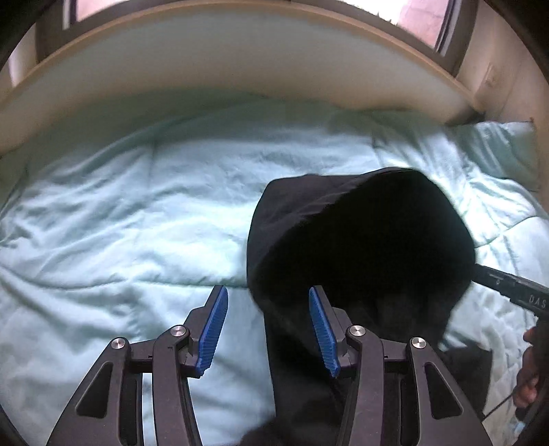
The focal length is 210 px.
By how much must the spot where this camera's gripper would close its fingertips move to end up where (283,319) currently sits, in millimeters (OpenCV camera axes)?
(10, 27, 12)

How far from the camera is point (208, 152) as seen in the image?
255 millimetres

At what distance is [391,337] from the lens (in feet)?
0.540

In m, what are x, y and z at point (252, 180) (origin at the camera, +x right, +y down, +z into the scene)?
(-0.021, -0.062, 0.248)

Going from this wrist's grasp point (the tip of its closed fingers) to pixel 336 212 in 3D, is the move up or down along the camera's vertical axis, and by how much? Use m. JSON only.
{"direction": "up", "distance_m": 0.050}

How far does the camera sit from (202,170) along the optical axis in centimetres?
24.3

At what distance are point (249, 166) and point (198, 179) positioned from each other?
65 millimetres

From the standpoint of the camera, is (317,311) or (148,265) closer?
(317,311)

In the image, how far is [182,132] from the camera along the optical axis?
0.261 m

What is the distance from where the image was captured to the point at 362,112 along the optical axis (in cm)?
36.4

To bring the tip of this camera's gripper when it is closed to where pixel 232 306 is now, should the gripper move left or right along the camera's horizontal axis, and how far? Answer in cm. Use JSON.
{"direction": "left", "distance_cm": 3.4}

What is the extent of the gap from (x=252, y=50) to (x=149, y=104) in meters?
0.189

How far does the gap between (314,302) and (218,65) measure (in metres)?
0.362

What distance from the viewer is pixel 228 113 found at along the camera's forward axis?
0.943 ft

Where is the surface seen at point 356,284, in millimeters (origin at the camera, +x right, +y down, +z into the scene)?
(82, 50, 187)

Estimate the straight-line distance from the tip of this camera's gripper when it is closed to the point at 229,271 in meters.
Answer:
0.075

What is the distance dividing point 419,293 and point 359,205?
131 mm

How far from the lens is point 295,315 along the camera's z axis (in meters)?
0.148

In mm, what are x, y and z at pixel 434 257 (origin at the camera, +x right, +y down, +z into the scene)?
(181, 28, 182)

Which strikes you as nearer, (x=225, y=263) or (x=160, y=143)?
(x=225, y=263)

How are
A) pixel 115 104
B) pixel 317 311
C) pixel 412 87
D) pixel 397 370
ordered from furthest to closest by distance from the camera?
pixel 412 87 > pixel 115 104 > pixel 317 311 > pixel 397 370

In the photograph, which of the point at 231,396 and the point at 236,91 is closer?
the point at 231,396

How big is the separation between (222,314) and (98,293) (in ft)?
0.511

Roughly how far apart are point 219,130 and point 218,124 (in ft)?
0.050

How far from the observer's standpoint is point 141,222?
0.661 feet

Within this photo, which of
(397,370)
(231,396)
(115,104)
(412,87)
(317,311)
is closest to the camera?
(397,370)

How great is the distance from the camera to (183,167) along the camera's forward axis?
0.240 meters
